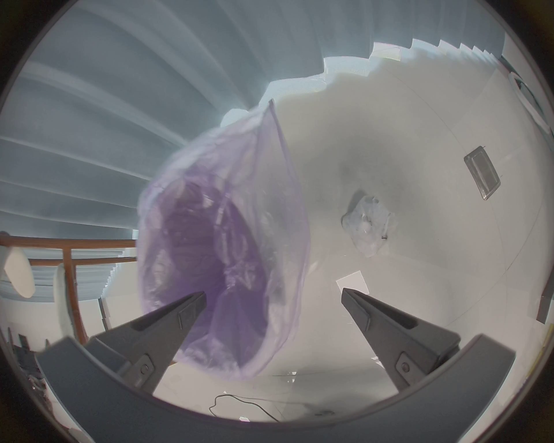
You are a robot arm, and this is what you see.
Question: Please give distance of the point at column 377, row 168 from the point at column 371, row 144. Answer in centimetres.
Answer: 6.3 centimetres

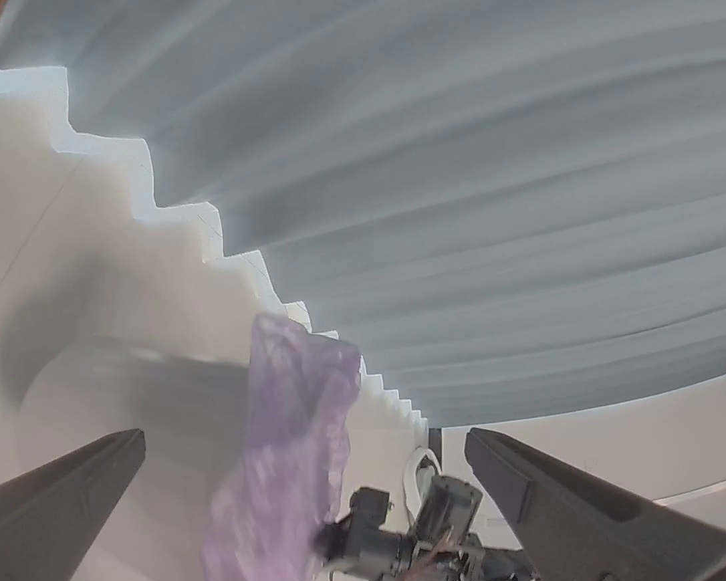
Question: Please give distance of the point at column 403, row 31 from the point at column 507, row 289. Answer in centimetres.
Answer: 65.3 centimetres

